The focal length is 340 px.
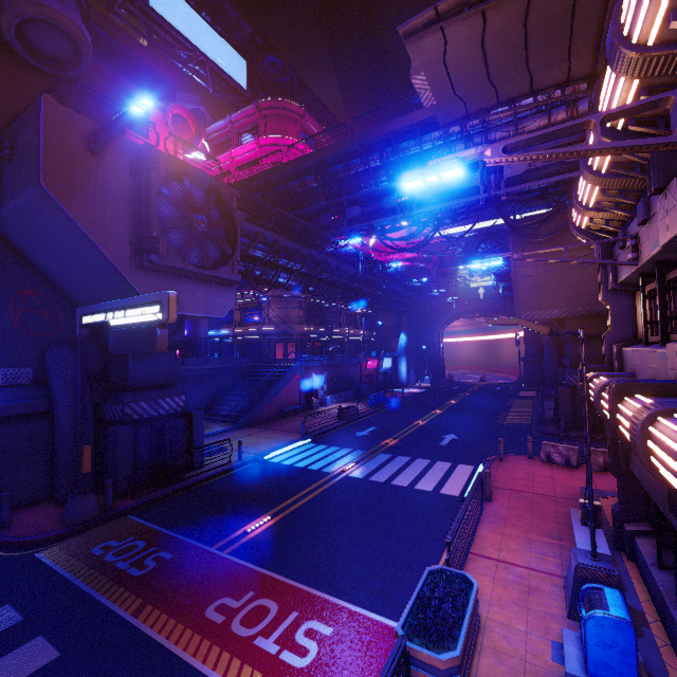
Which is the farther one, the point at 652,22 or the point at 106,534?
the point at 106,534

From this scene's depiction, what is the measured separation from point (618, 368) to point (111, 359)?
18734 mm

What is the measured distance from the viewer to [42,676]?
19.9ft

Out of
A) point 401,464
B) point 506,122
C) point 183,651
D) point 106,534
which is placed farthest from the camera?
point 506,122

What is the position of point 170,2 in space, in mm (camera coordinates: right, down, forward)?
(-17367, -34789, 35062)

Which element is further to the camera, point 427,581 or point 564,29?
point 564,29

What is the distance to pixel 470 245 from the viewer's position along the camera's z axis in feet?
184

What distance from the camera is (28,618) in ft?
24.4

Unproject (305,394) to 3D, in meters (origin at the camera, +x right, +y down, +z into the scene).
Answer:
(-3.23, 5.38, 32.81)

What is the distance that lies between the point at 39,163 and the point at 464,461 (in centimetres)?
2012

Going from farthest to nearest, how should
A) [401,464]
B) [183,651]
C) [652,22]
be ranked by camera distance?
1. [401,464]
2. [183,651]
3. [652,22]

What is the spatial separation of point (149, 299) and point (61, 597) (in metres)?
7.52

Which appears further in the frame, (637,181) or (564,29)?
(564,29)

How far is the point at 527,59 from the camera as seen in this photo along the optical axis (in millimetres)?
8523

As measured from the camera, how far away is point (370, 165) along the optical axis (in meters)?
22.2

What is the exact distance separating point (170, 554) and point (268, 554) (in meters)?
2.81

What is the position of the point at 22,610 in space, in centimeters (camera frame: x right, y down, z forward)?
(-715, 616, 766)

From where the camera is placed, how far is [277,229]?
19.6 metres

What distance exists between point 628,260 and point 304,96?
6087 cm

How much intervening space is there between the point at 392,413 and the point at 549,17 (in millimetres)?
27128

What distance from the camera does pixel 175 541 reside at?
10.4 metres

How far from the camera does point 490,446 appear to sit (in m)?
19.4

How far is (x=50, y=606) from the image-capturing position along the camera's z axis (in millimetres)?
7766
